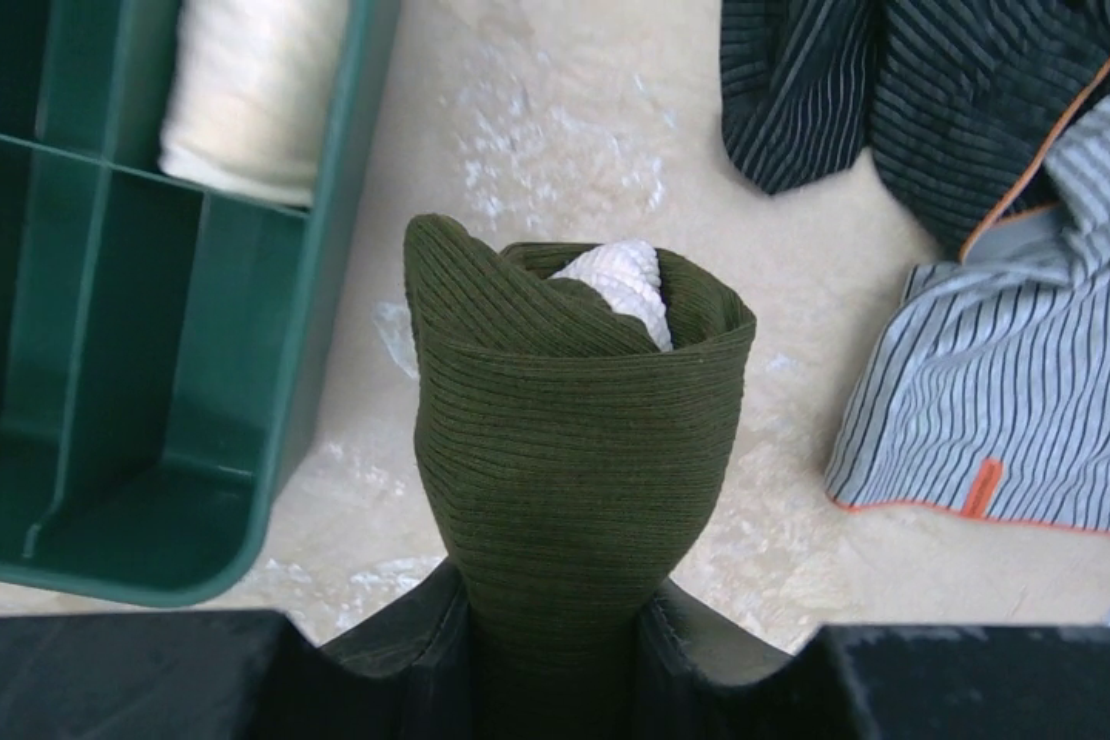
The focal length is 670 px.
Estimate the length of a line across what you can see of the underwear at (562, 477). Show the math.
True size ≈ 4.6 cm
Opposite edges: (421, 477), (723, 477)
Apparent size = 723 - 421 = 302 px
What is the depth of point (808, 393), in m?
0.287
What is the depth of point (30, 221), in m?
0.244
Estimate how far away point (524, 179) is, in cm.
26.0
